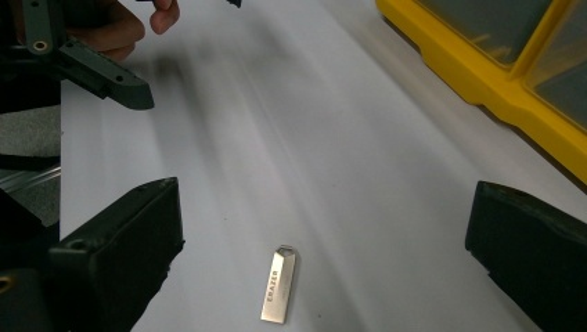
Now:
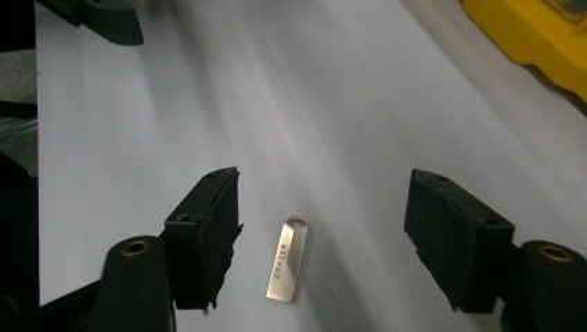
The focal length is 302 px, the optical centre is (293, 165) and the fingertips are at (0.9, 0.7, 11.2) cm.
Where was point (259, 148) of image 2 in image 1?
[252, 188]
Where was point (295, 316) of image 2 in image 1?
out of view
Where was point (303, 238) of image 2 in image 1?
[291, 264]
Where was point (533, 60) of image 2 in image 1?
[481, 100]
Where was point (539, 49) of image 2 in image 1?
[483, 92]
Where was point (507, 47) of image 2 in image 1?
[460, 91]
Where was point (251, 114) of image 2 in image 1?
[245, 158]
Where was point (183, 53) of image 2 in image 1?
[186, 108]
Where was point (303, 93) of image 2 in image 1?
[290, 138]
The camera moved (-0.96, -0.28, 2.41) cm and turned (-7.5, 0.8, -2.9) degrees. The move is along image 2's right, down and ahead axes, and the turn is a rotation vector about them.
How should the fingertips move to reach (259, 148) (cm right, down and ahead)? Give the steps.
In image 1: (252, 188)
Lens distortion: small
With the camera's turn undone = (252, 188) rotated by (7.5, -0.8, 2.9) degrees = (248, 146)
Shift in x = 248 - 259 = -11 px
Pixels from centre = 248 - 293 = -45 px
Depth = (focal length * move right - pixels from centre * move ahead) / shift = (302 * (-0.96) - (-45) * 2.41) / (-11) = (-289.92 - (-108.45)) / (-11) = -181.47 / (-11) = 16.5 cm
Right of the camera = (x - centre x) * depth / focal length = (259 - 293) * 16.5 / 302 = -1.9 cm
Down from the camera = (y - centre y) * depth / focal length = (148 - 165) * 16.5 / 302 = -0.9 cm
From the fingertips = (right, down, depth) - fingertips = (-1.9, -0.9, 16.5) - (0.9, 0.7, 11.2) = (-2.8, -1.6, 5.3) cm
If I closed now, would that point be between the fingertips? no
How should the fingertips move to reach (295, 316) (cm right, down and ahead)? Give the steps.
In image 1: out of view, so can't triangulate
Estimated depth: about 13.2 cm
Right of the camera = (x - centre x) * depth / focal length = (295 - 293) * 13.2 / 302 = 0.1 cm
Down from the camera = (y - centre y) * depth / focal length = (316 - 165) * 13.2 / 302 = 6.6 cm
From the fingertips = (right, down, depth) - fingertips = (0.1, 6.6, 13.2) - (0.9, 0.7, 11.2) = (-0.8, 5.9, 2.0) cm
If I closed now, would that point be between the fingertips? no
